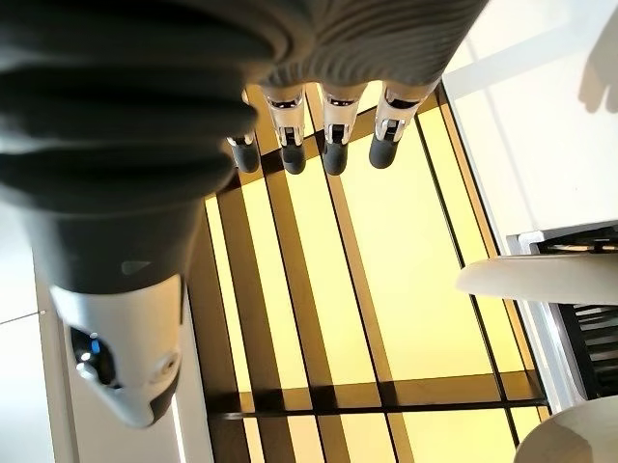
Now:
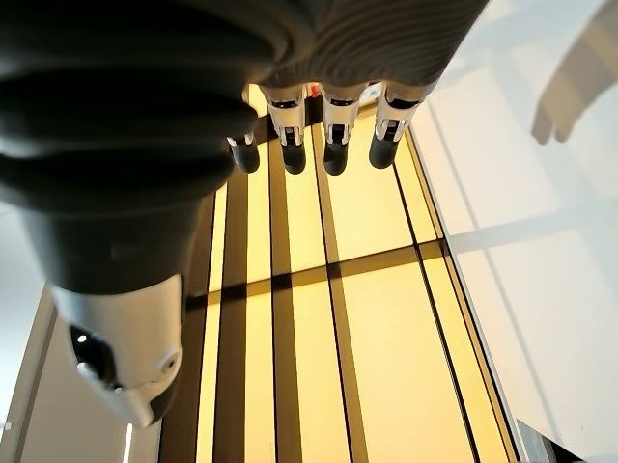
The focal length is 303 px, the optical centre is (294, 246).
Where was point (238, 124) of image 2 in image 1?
on the gripper
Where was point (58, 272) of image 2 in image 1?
on the gripper
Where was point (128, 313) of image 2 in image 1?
on the gripper
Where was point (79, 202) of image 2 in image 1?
on the gripper
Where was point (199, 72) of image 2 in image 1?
on the gripper
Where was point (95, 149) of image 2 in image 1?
on the gripper
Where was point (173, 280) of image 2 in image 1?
on the gripper
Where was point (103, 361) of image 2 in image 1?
on the gripper
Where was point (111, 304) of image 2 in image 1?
on the gripper
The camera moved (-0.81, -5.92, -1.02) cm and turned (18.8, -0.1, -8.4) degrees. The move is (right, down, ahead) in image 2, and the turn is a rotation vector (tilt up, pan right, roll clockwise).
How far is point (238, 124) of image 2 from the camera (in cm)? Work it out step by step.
Match in image 1: it moves with the camera, so can't triangulate
Depth ≈ 6.4 cm
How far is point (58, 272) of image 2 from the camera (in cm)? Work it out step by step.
Match in image 1: it moves with the camera, so can't triangulate
Depth ≈ 6.1 cm
